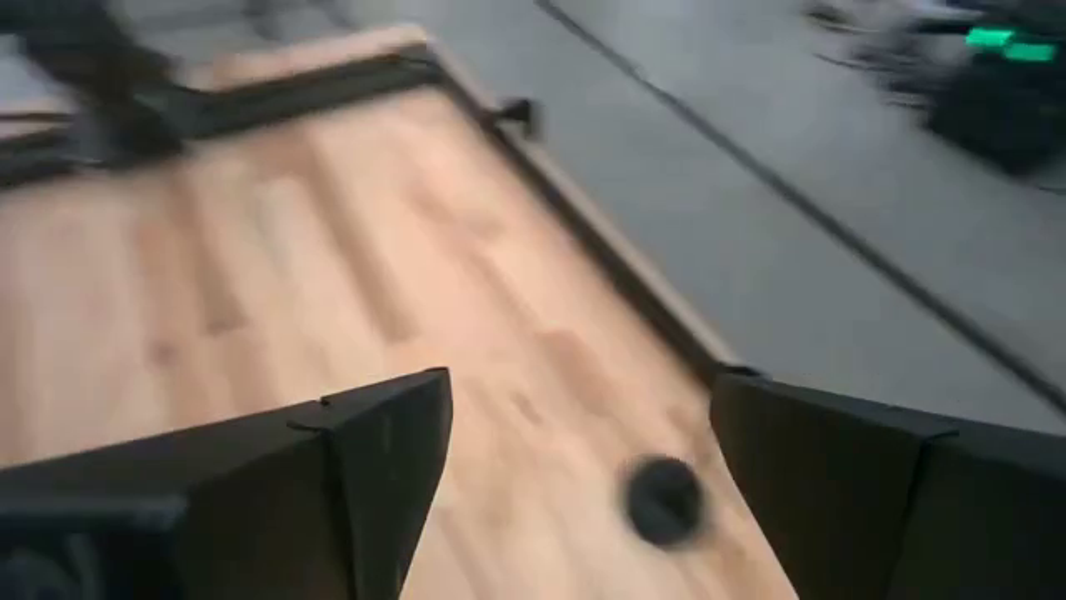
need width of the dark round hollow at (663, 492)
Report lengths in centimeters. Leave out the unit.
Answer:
5.9
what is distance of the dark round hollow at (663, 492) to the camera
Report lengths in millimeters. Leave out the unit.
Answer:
399
